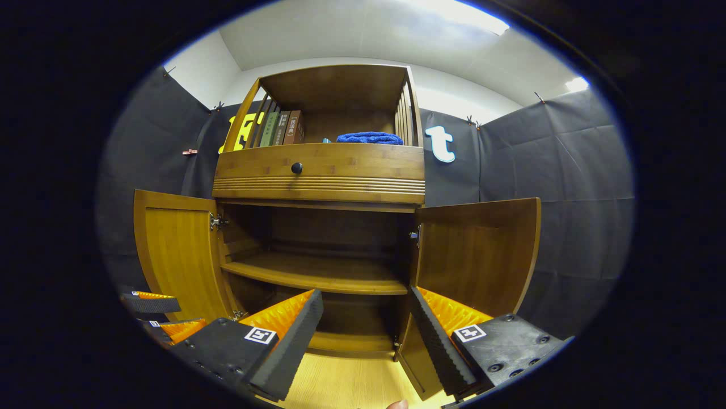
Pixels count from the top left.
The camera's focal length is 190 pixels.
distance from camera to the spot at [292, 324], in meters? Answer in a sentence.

From the viewpoint of this photo, the spot at [292, 324] is 0.085 m away.

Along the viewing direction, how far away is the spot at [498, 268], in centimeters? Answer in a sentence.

The distance from the camera to the spot at [498, 268] is 13.5 cm.

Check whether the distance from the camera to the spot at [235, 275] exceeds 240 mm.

yes

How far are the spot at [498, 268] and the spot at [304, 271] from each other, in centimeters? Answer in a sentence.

The direct distance between the spot at [498, 268] and the spot at [304, 271] works out to 47.2 cm.

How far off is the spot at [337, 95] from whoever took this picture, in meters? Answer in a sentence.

In this image, the depth of the spot at [337, 95] is roughly 0.588 m.

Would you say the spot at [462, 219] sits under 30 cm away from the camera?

yes

